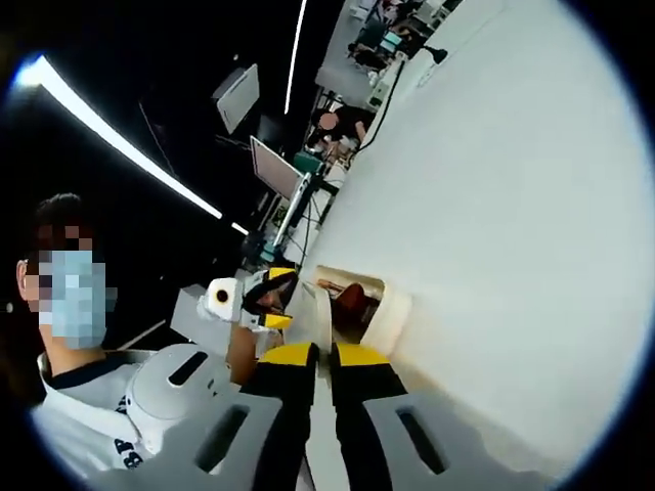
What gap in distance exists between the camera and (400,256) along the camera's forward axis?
16.2 centimetres

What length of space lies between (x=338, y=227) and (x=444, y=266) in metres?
0.350

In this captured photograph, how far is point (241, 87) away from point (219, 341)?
15.677 feet

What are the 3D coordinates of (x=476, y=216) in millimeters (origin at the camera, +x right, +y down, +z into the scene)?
(84, -16, 97)

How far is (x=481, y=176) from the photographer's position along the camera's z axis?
0.102 meters

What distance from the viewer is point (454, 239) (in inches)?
4.28

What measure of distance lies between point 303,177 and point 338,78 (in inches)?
199.85

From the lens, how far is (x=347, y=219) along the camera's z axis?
1.349 feet

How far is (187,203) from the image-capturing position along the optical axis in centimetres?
330.9

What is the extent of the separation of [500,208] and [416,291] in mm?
71

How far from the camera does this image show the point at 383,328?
115 mm

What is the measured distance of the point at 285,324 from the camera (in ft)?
0.945

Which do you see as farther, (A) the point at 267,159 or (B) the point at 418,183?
(A) the point at 267,159

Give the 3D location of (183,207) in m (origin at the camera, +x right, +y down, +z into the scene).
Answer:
(-2.543, -0.683, 3.252)

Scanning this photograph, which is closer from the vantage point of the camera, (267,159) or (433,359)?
(433,359)

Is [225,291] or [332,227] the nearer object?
[225,291]

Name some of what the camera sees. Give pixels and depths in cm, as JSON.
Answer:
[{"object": "case", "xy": [387, 317], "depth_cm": 11.7}]

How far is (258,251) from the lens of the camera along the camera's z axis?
424.1cm
